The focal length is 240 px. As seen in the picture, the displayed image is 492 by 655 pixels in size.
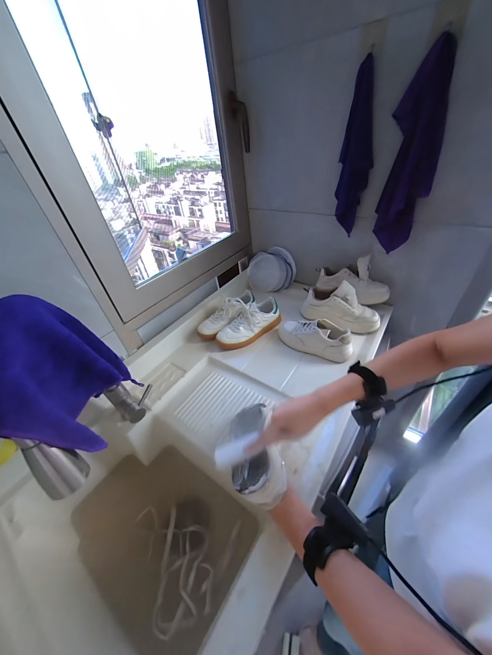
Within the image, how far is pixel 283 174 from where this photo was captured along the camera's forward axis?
2.946ft

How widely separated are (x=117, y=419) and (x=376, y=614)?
622 millimetres

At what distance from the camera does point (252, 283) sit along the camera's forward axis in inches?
41.27

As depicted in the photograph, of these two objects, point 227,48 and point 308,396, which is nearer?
point 308,396

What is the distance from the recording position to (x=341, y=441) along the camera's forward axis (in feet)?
1.762

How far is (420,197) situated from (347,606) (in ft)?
2.636

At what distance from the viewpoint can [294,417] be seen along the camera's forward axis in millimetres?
392

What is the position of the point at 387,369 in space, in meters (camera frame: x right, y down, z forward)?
(0.239, 0.069, 0.402)

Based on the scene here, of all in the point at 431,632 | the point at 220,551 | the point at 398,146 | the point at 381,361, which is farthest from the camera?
the point at 398,146

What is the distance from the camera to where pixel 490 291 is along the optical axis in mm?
710

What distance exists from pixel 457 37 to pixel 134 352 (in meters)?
1.052

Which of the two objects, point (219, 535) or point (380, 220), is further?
point (380, 220)

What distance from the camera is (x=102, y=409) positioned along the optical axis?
0.659 metres

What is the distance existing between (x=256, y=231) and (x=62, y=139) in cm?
67.5

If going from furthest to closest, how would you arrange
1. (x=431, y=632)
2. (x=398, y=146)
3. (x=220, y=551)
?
1. (x=398, y=146)
2. (x=220, y=551)
3. (x=431, y=632)

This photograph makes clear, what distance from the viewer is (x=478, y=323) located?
1.120ft

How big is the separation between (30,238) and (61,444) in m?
0.407

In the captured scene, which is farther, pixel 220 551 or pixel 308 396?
pixel 220 551

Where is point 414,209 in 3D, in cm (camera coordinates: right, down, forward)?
(45.0, -31.6, 62.7)

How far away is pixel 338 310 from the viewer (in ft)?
2.549

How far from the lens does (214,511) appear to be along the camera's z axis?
1.970 feet

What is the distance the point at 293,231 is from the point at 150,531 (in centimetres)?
106.4

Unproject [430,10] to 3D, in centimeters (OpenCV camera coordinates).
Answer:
(37.4, -64.4, 47.0)
